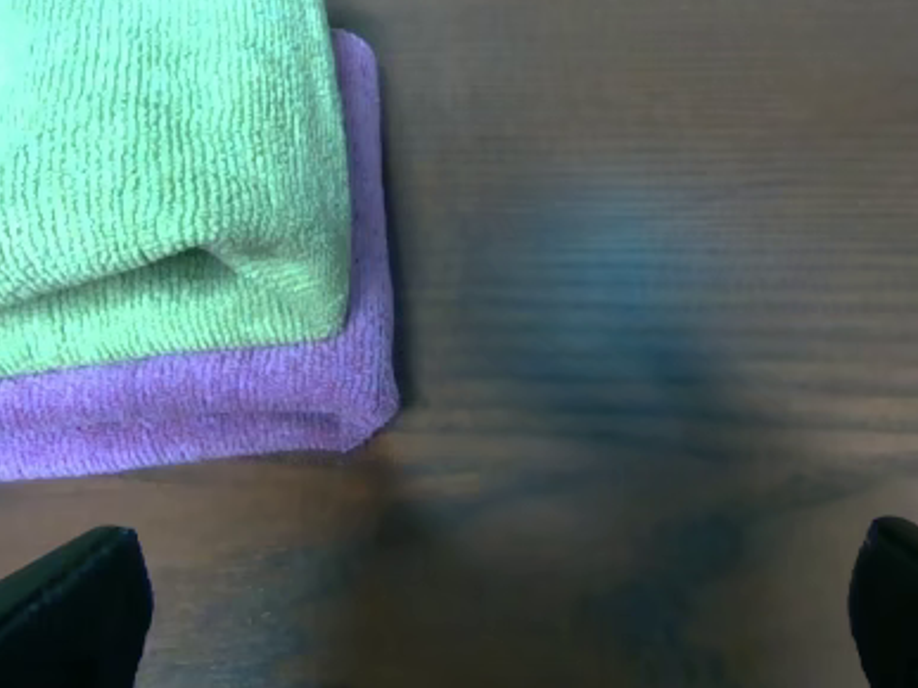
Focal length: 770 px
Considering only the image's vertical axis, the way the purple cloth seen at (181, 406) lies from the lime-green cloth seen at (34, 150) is down.
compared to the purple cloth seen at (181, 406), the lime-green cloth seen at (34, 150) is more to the left in this shot.
